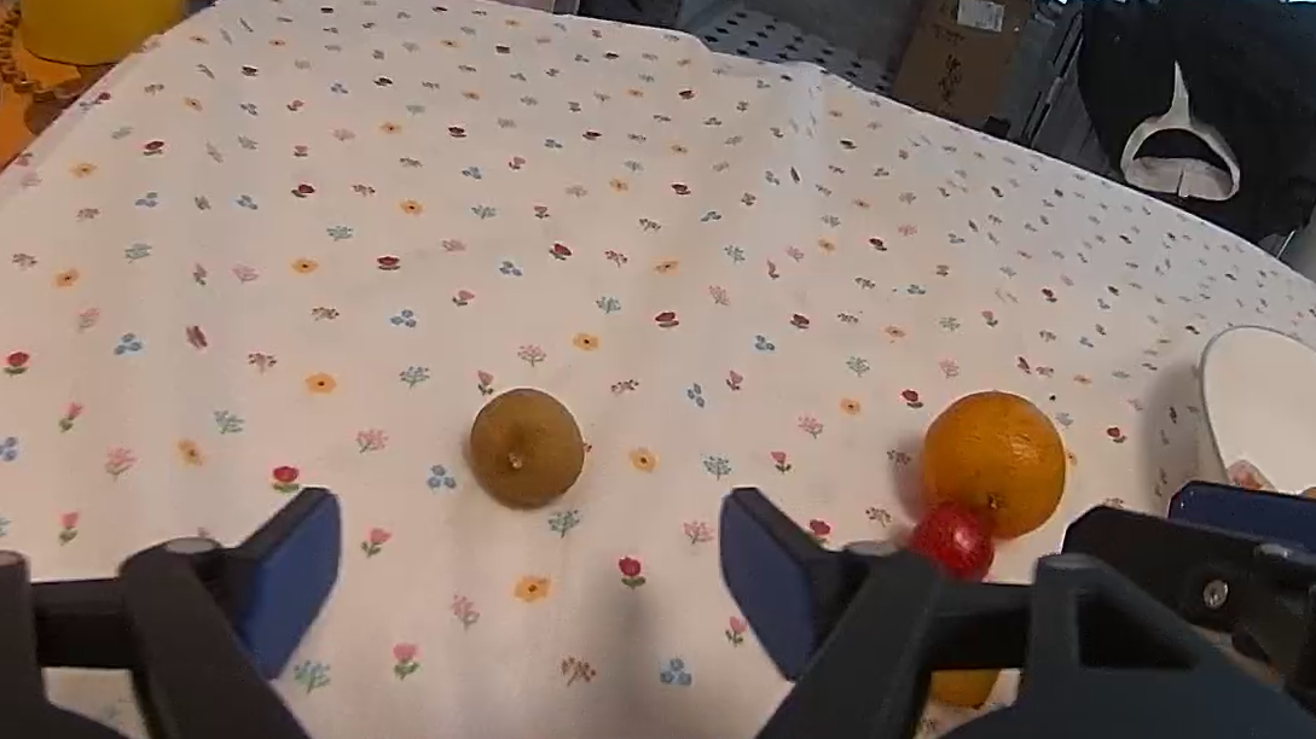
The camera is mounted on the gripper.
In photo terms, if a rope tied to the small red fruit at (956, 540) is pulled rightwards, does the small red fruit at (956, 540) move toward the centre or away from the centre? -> away from the centre
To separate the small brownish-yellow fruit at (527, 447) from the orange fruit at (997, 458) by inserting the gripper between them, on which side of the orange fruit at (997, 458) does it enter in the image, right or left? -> left
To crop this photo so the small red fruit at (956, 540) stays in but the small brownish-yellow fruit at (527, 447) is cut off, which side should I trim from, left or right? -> left
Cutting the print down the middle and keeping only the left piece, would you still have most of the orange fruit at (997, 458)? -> no
